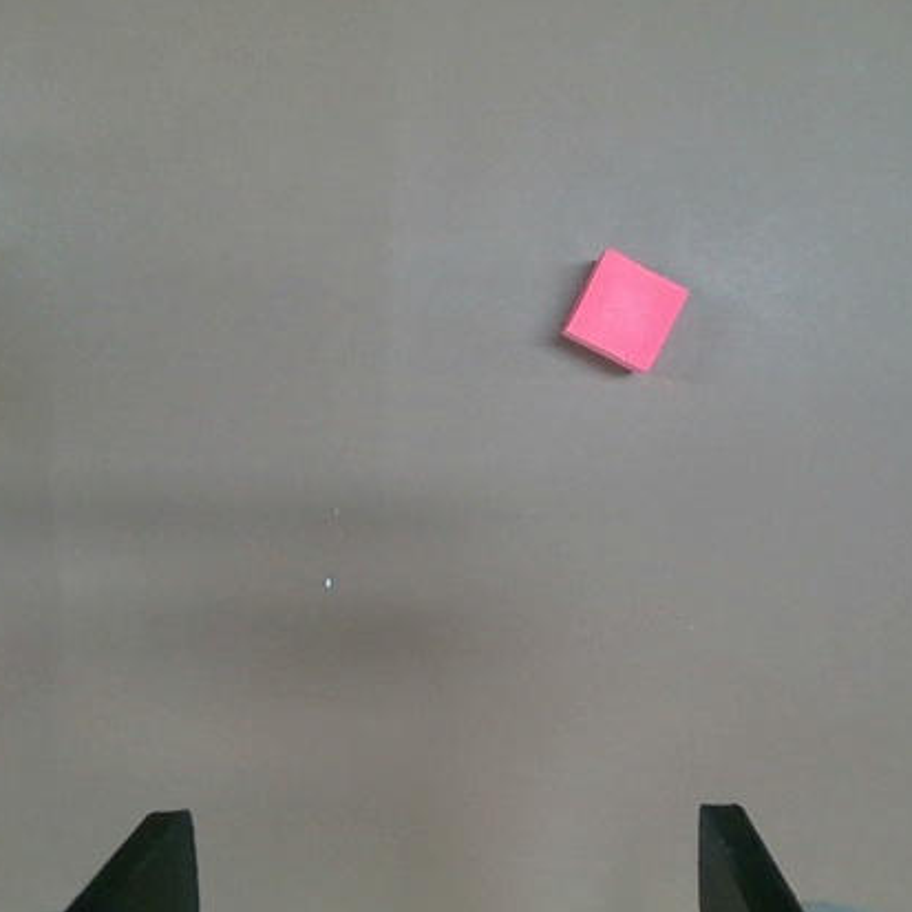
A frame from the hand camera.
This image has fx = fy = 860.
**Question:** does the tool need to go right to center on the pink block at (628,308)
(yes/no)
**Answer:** yes

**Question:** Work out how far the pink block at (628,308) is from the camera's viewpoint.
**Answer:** 55.5cm

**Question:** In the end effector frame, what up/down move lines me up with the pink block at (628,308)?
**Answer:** 14.5cm up

